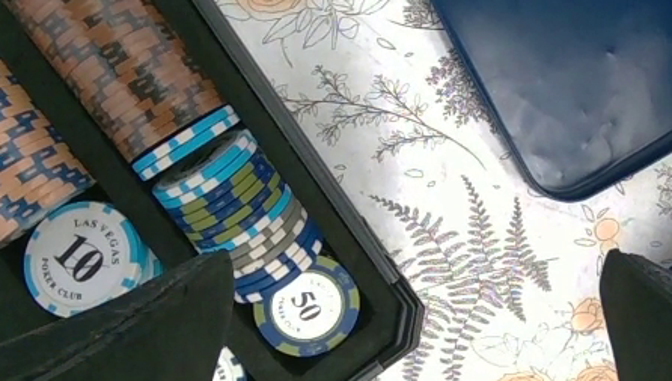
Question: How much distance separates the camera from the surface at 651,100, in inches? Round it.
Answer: 12 in.

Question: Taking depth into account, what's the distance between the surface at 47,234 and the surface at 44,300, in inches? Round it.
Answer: 1 in.

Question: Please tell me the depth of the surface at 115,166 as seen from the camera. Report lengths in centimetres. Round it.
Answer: 23 cm.

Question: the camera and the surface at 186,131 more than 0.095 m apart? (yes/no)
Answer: Yes.

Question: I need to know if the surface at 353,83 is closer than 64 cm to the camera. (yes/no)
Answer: Yes.

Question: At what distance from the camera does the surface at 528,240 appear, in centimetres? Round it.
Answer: 30 cm.

